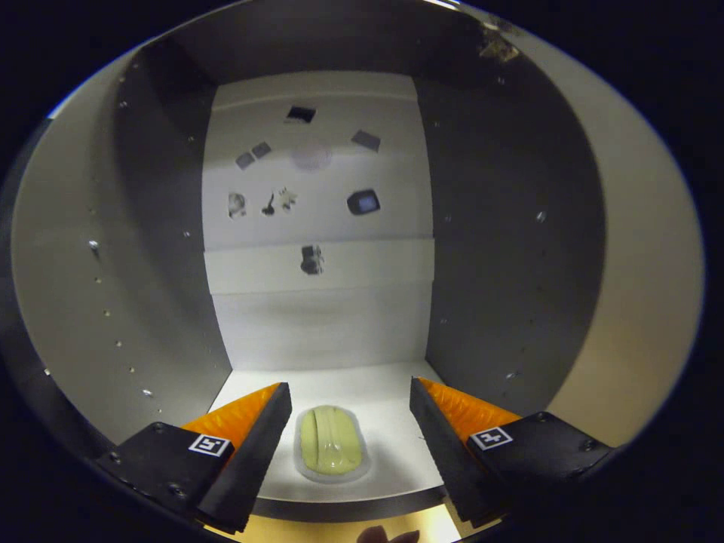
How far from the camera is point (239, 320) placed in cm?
33.8

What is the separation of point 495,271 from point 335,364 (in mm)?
291

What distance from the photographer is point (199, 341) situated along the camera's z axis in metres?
0.28

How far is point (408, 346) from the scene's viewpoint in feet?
1.27

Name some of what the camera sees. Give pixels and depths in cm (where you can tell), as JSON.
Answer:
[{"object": "open cabinet", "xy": [162, 249], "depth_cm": 21.9}, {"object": "clear wrapper", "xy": [332, 443]}, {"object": "cream-coloured panel", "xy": [637, 286]}]

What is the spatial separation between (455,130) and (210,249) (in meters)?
0.38

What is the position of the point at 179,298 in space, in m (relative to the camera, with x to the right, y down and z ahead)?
(-0.229, 0.036, 0.249)

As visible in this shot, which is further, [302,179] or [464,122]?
[302,179]

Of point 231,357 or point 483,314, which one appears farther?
point 231,357

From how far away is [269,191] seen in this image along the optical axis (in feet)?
1.04

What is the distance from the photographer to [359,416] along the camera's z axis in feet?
0.85

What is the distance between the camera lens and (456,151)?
256mm

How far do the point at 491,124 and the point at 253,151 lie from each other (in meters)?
0.32

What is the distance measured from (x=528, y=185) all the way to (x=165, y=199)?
15.01 inches

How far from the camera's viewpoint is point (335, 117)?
1.013 ft

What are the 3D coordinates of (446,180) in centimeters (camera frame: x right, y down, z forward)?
(11.4, -14.0, 29.9)

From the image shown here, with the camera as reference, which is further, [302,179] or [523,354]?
[302,179]

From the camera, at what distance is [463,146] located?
24.0 centimetres
